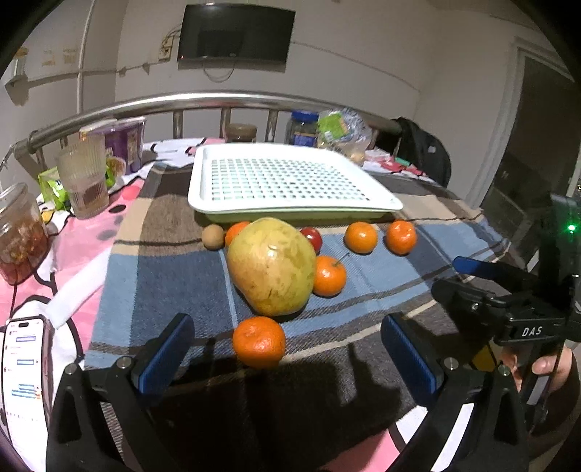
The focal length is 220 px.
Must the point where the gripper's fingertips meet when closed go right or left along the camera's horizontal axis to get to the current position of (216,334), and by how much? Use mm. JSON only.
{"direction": "left", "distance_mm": 54}

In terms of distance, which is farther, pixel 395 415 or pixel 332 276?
pixel 332 276

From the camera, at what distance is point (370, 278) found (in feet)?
0.775

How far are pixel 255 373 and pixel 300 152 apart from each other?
1.441ft

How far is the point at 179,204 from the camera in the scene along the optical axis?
0.904 ft

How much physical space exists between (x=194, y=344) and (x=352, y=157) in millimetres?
549

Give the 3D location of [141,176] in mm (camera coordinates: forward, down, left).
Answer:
(324, -132, 263)

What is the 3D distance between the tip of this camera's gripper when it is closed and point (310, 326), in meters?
0.061

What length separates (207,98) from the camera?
48.7 cm

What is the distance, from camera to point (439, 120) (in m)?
1.502

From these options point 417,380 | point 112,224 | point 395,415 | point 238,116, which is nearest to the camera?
point 417,380

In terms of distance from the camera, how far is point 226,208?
0.229 m

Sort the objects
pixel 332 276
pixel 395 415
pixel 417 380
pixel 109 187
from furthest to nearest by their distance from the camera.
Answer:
pixel 109 187
pixel 332 276
pixel 395 415
pixel 417 380

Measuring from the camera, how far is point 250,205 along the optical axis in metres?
0.239

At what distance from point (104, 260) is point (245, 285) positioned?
169 millimetres

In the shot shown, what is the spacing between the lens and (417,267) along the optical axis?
0.265 m

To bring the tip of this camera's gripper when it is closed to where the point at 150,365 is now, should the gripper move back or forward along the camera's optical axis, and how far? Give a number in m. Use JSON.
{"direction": "back", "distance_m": 0.069}

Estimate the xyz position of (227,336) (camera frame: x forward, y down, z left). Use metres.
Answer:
(0.160, 0.067, 0.046)

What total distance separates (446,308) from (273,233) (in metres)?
0.227

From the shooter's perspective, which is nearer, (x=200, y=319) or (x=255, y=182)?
(x=200, y=319)

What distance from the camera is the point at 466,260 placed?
0.197 meters

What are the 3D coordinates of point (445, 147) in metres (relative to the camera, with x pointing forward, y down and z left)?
(1.529, -0.958, -1.475)

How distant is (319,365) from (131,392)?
5.39 inches

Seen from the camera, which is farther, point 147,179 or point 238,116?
point 238,116

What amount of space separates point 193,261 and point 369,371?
192mm

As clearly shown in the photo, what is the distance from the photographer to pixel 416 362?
67 mm

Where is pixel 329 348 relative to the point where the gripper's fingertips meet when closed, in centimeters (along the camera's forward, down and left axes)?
(3.5, 4.5, -3.5)
